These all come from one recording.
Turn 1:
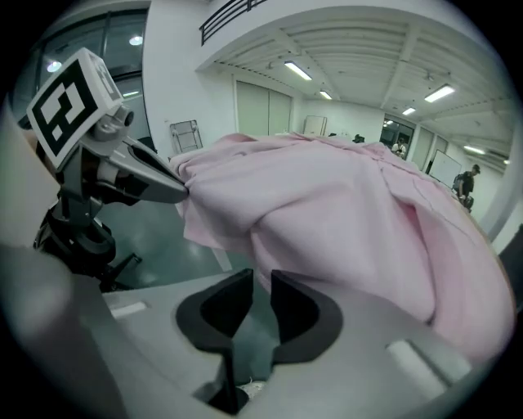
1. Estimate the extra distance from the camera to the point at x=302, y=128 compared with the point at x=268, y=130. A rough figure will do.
Looks like 4 feet.
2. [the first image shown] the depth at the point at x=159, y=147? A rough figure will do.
I'd say 7 feet.
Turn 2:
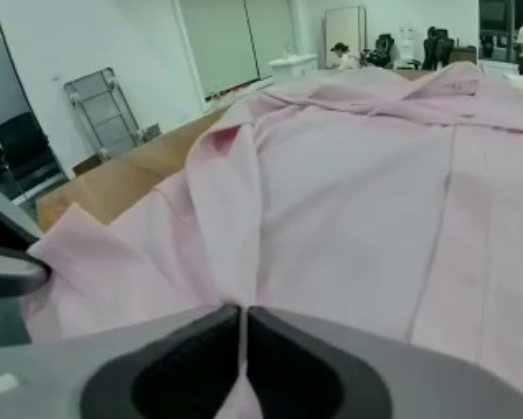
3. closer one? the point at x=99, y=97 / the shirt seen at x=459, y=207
The shirt seen at x=459, y=207, by the look of it.
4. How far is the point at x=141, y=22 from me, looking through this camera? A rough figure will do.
Close to 8 feet.
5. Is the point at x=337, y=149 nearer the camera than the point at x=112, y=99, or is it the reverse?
I'd say the point at x=337, y=149.
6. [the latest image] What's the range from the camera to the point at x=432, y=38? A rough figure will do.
Looks like 8 feet.
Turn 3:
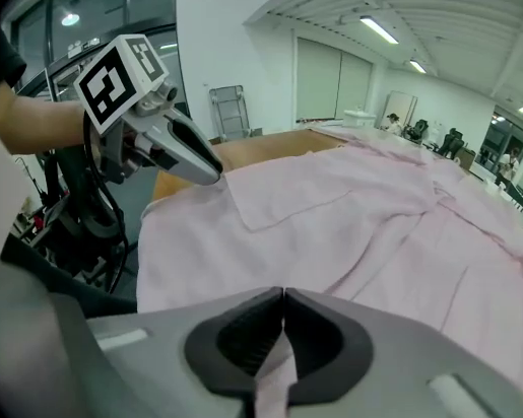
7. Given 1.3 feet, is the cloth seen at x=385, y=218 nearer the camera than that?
yes
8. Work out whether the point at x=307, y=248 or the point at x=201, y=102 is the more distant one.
The more distant is the point at x=201, y=102.
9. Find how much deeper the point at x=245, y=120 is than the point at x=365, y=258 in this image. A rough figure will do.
by 9 feet
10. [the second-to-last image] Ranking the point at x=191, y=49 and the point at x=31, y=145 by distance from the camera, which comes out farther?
The point at x=191, y=49 is the more distant one.
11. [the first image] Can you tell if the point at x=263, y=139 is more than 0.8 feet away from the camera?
yes
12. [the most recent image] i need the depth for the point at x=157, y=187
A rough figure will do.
The camera is 1 foot from the point at x=157, y=187.
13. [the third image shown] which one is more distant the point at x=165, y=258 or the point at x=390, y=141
The point at x=390, y=141 is farther.
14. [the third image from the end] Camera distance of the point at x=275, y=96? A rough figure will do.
Approximately 13 feet.
